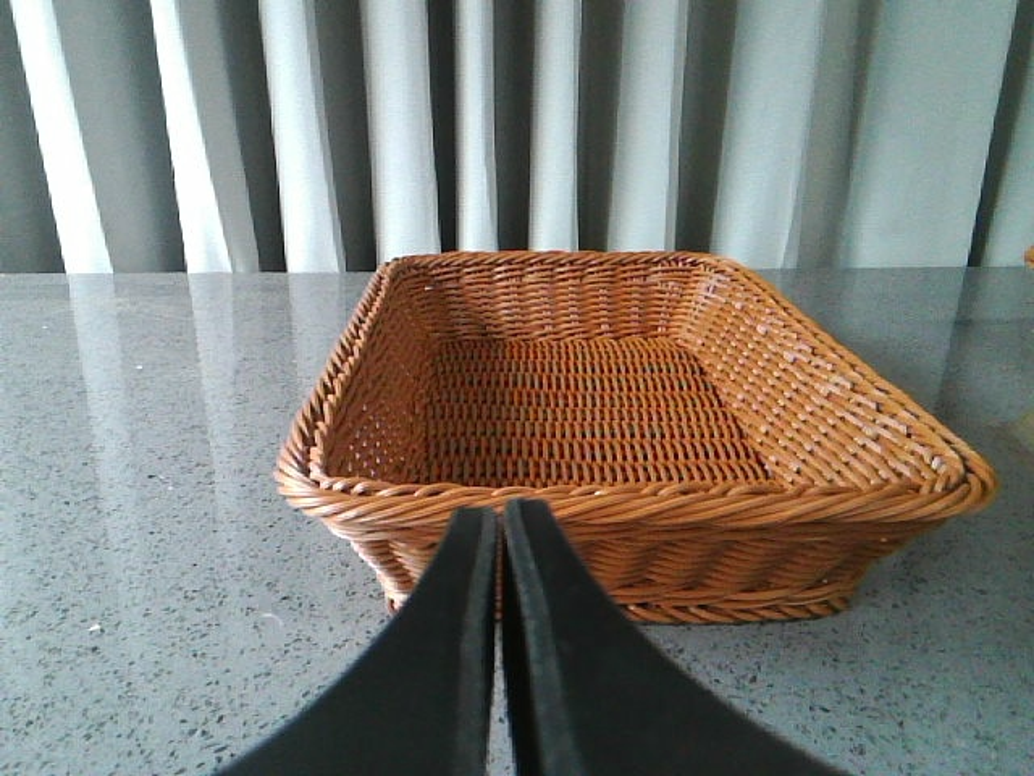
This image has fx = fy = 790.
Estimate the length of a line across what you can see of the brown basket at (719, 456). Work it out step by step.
True size ≈ 24.6 cm
Edges: (290, 437), (955, 437)
Apparent size = 955 − 290 = 665 px
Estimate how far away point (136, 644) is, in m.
0.290
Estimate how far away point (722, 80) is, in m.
0.748
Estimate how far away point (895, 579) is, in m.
0.324
